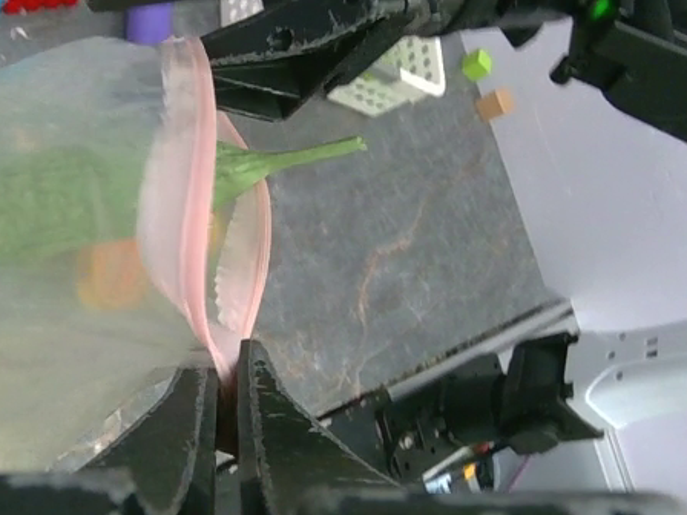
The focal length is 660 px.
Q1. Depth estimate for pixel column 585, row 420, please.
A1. 538 millimetres.

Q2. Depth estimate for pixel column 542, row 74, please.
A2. 842 millimetres.

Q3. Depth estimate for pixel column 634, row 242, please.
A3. 823 millimetres.

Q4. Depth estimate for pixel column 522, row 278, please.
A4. 829 millimetres.

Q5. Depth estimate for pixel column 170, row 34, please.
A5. 528 millimetres.

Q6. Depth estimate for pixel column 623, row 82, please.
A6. 287 millimetres.

